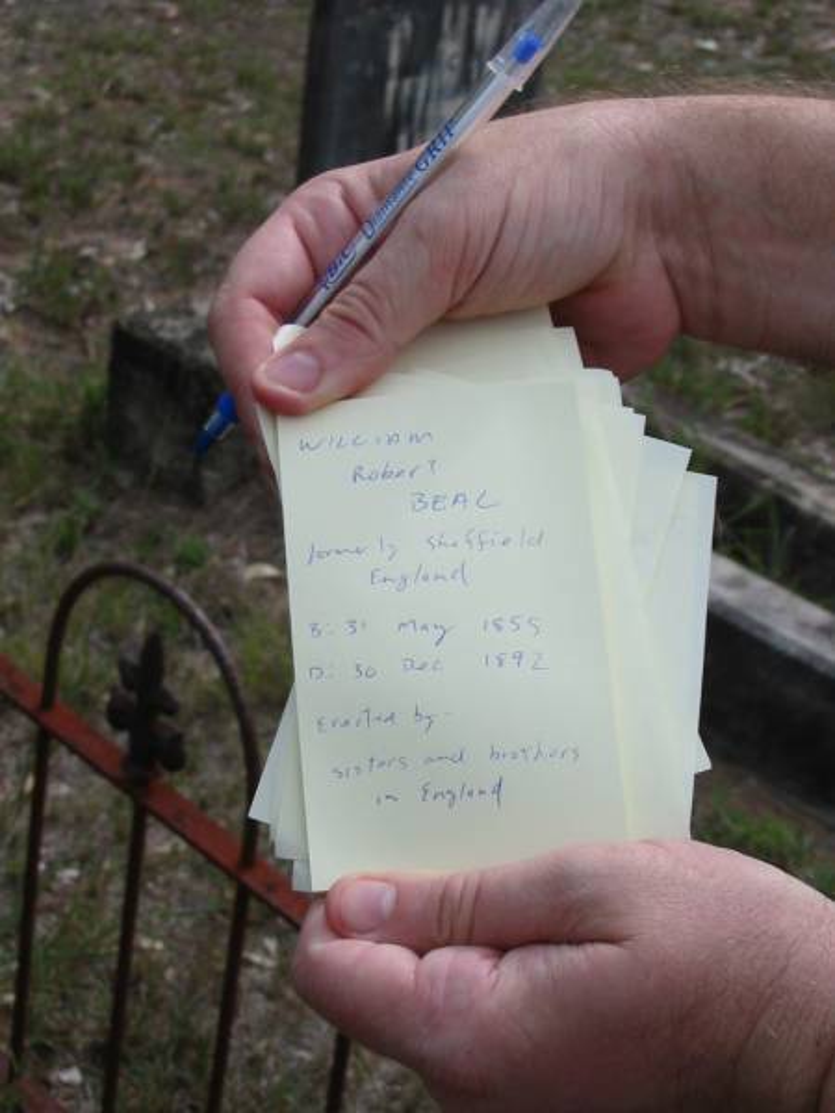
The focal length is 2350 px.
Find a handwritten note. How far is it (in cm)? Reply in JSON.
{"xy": [481, 614], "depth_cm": 54.9}
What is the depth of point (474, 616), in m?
0.549
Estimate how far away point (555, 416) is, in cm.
56.9
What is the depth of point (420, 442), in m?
0.566
